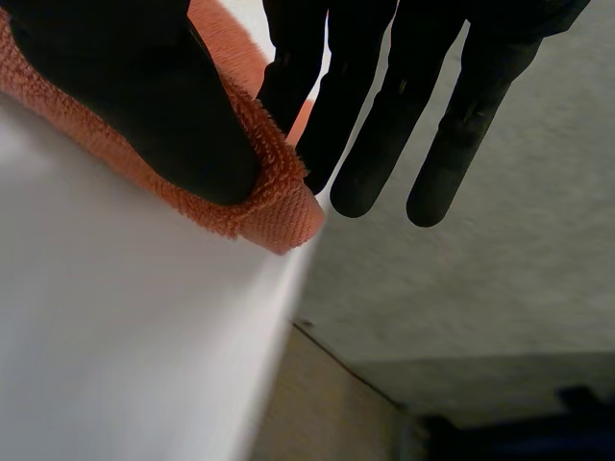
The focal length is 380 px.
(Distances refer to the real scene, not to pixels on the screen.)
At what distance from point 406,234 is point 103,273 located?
0.783m

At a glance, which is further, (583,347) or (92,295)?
(583,347)

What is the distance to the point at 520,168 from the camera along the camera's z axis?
2.273ft

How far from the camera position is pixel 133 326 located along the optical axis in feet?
0.438

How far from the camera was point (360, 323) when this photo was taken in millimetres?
1104

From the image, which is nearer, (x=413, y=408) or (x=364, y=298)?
(x=364, y=298)

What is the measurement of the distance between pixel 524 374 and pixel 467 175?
2.256 ft

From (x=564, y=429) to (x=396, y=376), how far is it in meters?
0.492

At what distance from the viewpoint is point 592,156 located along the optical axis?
2.124ft

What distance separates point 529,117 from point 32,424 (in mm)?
739

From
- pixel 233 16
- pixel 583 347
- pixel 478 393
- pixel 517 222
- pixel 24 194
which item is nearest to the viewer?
pixel 24 194

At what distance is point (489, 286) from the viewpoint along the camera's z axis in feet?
2.917

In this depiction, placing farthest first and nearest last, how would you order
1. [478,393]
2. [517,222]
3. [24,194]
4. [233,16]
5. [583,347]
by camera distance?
[478,393] > [583,347] > [517,222] > [233,16] > [24,194]

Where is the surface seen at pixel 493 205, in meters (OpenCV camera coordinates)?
(0.377, -0.045, 0.752)

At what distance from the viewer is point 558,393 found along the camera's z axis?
1076 mm

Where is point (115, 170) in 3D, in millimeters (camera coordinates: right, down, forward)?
(-71, -21, 142)

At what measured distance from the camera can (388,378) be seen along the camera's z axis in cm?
125.8

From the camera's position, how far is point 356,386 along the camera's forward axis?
1.268 metres

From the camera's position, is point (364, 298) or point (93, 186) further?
point (364, 298)

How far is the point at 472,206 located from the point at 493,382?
66.1 cm

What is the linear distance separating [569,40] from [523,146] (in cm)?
17.4

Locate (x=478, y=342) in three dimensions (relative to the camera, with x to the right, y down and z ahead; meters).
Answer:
(0.473, 0.313, 1.024)

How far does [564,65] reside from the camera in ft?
1.888
